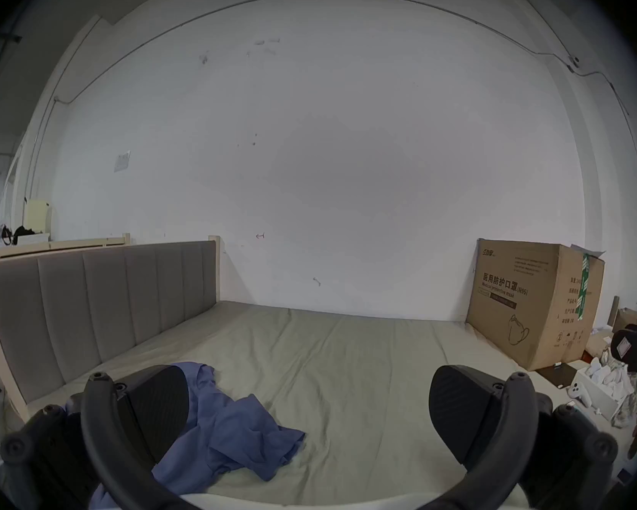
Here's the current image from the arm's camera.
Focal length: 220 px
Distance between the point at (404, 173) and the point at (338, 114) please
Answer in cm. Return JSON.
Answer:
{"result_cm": 50.2}
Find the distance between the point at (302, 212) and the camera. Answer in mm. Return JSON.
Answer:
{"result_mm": 1155}
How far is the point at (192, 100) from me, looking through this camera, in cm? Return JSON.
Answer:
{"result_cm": 113.9}
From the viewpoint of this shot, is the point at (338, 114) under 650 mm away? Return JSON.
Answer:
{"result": false}
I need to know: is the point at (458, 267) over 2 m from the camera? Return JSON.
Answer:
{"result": false}
